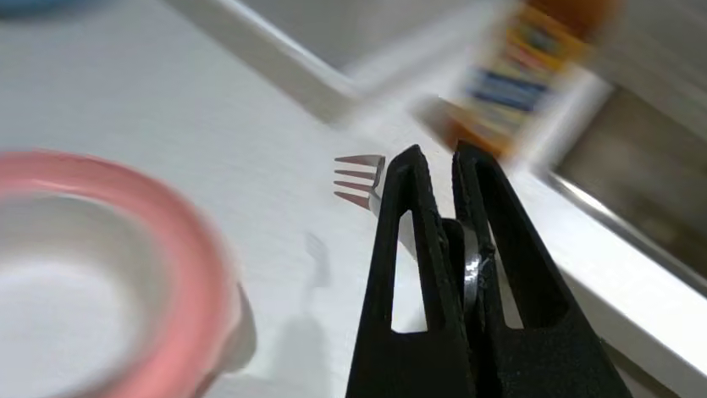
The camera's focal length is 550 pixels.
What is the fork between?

The gripper's two black fingers

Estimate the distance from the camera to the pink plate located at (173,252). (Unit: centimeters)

34.5 centimetres

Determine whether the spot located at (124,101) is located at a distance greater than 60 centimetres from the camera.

no

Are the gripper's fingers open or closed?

The black fingers are nearly closed, with their tips close together around the fork.

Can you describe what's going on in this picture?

A black gripper is holding a metal fork above a pale, slightly shiny surface. A round item with a pink rim and a whitish middle is on the left, and a blurry orange and yellow object with a dark blue patch is near the top right. Parts of the background look like sunken metal basins with light edges.

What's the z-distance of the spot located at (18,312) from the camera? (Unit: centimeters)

31.0 centimetres

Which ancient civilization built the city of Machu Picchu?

The Inca built Machu Picchu in the 15th century.

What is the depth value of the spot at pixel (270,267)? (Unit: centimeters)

38.0 centimetres

